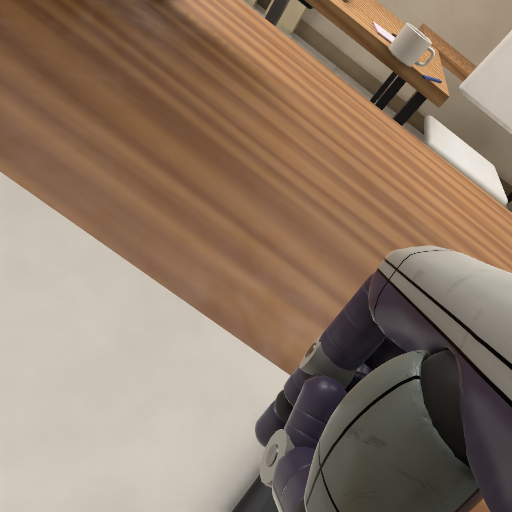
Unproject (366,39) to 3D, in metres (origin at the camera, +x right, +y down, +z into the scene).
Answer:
(0.391, -0.766, 1.422)

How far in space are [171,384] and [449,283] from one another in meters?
0.174

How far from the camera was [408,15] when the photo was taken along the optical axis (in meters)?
3.554

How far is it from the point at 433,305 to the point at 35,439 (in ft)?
0.574

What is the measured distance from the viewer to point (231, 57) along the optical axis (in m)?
0.582

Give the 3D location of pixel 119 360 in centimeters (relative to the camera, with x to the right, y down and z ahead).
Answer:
(-7.4, 5.6, 21.6)

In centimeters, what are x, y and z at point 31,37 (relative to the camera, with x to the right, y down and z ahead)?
(-20.2, -19.7, 36.2)

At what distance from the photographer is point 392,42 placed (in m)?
1.367

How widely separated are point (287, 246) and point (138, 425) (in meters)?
0.208

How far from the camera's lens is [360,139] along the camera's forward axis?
0.651 m

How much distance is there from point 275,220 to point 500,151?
436.5 cm

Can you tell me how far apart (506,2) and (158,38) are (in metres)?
3.986

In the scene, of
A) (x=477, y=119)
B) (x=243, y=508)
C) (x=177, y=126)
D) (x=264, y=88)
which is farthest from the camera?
(x=477, y=119)

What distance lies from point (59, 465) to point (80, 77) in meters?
0.323

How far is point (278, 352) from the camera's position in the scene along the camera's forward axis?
11.09 inches

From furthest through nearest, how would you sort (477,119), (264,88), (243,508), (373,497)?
(477,119) → (264,88) → (243,508) → (373,497)

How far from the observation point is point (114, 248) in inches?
10.41

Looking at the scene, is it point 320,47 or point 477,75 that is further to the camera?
point 320,47

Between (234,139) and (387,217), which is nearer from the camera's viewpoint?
(234,139)

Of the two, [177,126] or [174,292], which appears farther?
[177,126]

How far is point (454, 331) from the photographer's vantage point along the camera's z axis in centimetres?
7.8

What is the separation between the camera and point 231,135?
0.439 metres

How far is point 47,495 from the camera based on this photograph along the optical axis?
0.166m
